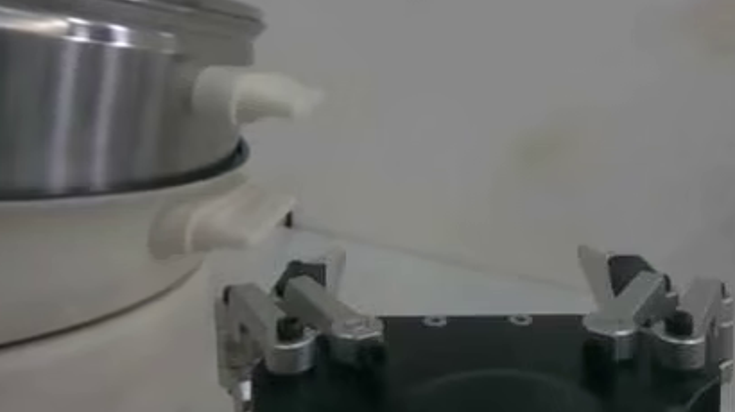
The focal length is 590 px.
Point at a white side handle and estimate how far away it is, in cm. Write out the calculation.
Location: (239, 95)
Edge pixels: (193, 90), (314, 109)
Size in pixels = √((314 - 193)² + (109 - 90)²) = 122 px
Actual size ≈ 5.2 cm
Depth = focal length · actual size / size in pixels = 590 · 5.2 / 122 = 25.1 cm
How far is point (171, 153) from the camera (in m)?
0.25
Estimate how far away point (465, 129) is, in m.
0.66
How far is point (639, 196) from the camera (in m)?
0.65
